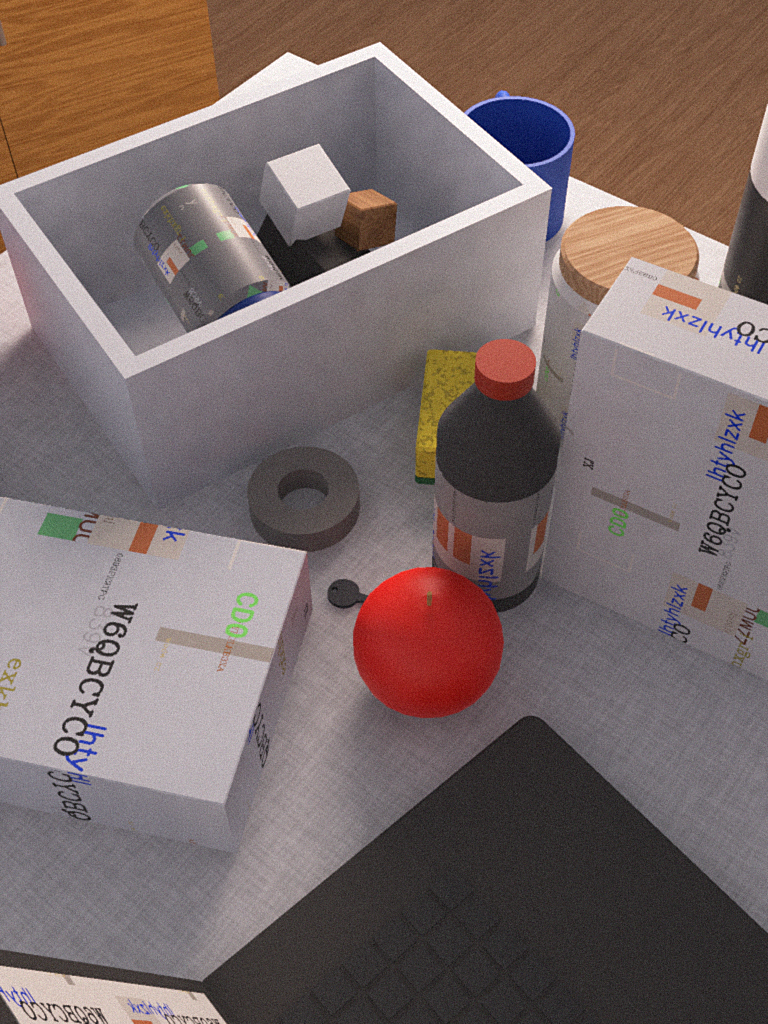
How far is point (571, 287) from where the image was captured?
2.356ft

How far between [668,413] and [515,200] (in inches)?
9.61

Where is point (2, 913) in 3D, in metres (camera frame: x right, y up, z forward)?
(-0.193, -0.203, 0.624)

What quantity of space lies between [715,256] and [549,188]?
0.654 ft

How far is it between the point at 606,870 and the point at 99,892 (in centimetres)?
25.8

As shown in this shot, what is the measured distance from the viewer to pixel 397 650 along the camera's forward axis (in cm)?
63.8

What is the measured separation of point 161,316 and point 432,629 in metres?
0.368

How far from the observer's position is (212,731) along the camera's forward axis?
618mm

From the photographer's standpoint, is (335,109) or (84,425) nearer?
(84,425)

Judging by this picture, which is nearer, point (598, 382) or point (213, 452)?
point (598, 382)

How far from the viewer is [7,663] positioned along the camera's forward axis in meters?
0.643

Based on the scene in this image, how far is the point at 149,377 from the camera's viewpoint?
0.695 meters

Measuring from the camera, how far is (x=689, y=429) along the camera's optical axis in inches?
23.26

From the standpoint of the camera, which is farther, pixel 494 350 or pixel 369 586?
pixel 369 586

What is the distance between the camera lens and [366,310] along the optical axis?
0.762m

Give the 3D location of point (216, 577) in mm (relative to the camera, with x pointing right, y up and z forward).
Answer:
(-92, -36, 675)

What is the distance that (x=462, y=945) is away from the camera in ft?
1.965
